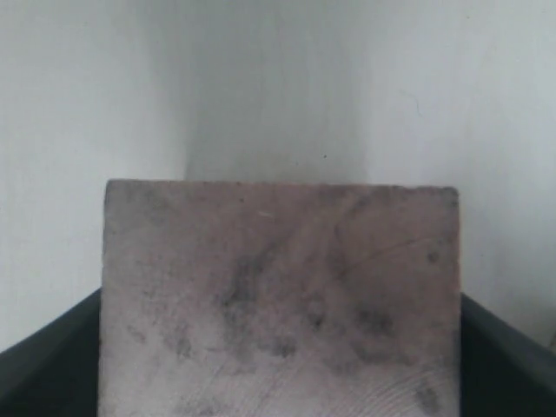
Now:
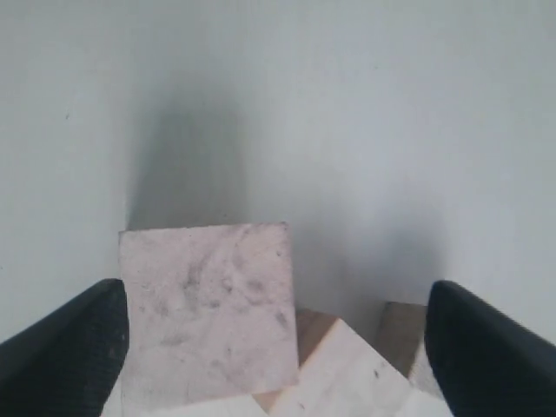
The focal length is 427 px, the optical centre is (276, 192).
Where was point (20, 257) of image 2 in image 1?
[14, 195]
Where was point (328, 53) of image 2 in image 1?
out of view
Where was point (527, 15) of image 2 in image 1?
out of view
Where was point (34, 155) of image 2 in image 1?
[37, 40]
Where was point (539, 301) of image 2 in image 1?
out of view
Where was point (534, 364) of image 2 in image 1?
on the gripper
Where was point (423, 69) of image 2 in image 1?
out of view
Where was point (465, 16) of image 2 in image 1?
out of view
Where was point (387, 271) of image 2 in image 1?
out of view
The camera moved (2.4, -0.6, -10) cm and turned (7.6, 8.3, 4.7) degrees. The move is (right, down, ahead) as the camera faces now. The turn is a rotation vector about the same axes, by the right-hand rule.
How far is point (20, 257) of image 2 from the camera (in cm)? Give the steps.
In image 1: (14, 195)
Lens distortion: small
Without the rotation = (14, 195) rotated by (-7.6, -8.3, -4.7) degrees = (-81, 283)
Parallax in x = -81 - 20 = -101 px
Pixels from centre = -81 - 276 = -357 px
Depth = (focal length · move right - pixels from centre · move ahead) / parallax = (427 · 2.4 - (-357) · (-10)) / (-101) = (1024.8 - 3570) / (-101) = -2545.2 / (-101) = 25.2 cm
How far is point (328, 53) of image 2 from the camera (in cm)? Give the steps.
In image 1: out of view, so can't triangulate
Estimated depth ≈ 31.9 cm
